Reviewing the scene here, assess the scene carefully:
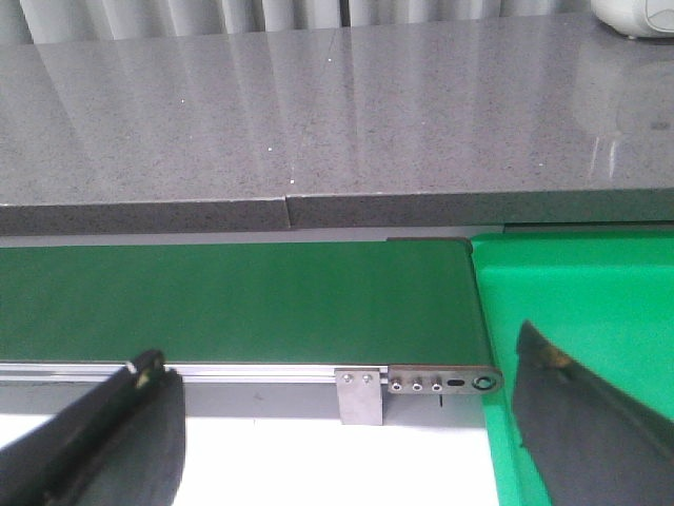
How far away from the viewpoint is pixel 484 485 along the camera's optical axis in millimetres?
374

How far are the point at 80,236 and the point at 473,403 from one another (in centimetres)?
44.0

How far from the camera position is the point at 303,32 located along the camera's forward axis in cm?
103.9

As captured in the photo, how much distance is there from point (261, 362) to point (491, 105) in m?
0.465

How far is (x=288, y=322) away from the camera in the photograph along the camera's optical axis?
1.383 feet

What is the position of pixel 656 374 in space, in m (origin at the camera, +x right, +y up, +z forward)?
(0.267, -0.110, 0.432)

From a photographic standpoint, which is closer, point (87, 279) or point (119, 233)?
point (87, 279)

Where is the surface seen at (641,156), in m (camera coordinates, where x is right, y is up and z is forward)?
(0.317, 0.087, 0.539)

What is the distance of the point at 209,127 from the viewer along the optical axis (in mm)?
687

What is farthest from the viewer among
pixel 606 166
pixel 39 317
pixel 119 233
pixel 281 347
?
pixel 119 233

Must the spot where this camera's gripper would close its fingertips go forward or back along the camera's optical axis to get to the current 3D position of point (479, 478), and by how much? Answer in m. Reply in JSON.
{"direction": "forward", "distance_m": 0.262}

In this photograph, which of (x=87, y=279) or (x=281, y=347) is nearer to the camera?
(x=281, y=347)

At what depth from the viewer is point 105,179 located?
0.588m

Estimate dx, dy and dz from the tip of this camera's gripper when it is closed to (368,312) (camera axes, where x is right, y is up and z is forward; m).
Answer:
(0.025, -0.027, 0.307)

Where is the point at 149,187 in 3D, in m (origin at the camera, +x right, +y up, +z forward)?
(-0.201, 0.058, 0.566)

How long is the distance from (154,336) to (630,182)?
454 mm

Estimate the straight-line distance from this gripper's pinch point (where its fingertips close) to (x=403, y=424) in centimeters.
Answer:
32.7

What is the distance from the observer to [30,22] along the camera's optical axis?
109.5cm

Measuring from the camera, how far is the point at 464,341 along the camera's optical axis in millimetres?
392

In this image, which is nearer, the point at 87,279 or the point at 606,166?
the point at 87,279

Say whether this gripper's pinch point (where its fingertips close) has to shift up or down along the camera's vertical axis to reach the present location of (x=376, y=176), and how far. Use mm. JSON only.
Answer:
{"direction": "up", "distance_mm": 100}

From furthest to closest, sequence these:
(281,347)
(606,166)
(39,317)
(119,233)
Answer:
(119,233) > (606,166) > (39,317) > (281,347)

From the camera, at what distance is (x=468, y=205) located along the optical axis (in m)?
0.518

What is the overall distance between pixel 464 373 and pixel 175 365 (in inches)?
8.48

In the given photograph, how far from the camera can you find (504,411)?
0.396m

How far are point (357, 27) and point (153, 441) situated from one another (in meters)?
1.040

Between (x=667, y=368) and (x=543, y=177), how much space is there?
0.201 meters
